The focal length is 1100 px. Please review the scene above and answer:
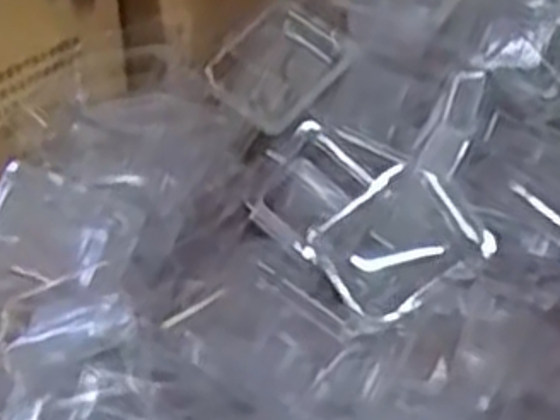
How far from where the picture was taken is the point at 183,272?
69.9 cm

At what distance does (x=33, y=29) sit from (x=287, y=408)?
0.30 meters

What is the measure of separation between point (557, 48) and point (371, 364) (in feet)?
1.06

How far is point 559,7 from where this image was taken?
87.1 cm

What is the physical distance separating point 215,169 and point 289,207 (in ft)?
0.23

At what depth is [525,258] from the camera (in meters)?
0.71

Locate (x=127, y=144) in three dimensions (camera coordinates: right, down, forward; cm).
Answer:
(-9.0, -3.9, 64.9)

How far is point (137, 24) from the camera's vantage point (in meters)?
0.85

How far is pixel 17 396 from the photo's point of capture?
58.8 centimetres

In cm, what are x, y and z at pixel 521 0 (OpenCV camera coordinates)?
(18.4, -16.1, 88.2)

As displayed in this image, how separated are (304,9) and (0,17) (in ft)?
0.70

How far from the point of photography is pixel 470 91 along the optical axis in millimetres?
752

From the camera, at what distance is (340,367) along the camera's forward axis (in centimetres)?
66.5

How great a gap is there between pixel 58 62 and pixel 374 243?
0.25 m

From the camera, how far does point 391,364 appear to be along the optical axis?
2.208ft

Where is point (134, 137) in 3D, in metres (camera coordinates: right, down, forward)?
(-0.087, -0.043, 0.651)

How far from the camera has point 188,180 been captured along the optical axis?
705 millimetres
